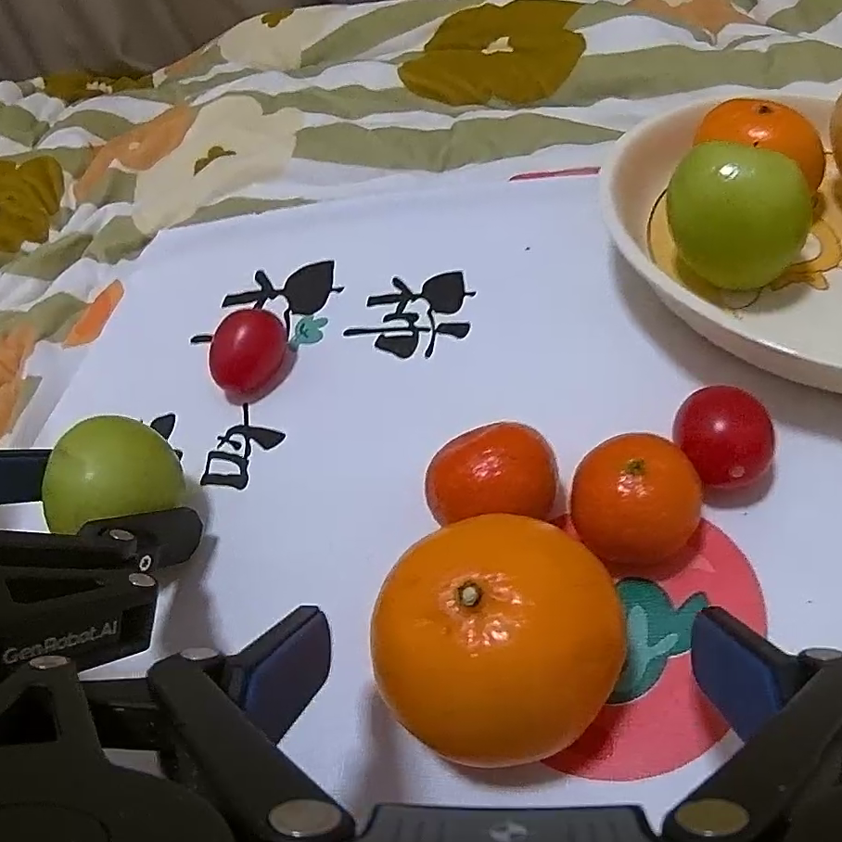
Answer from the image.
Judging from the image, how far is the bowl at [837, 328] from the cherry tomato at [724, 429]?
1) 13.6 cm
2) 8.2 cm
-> 2) 8.2 cm
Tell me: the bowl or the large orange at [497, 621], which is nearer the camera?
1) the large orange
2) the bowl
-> 1) the large orange
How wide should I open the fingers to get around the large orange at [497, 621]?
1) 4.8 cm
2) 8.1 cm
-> 1) 4.8 cm
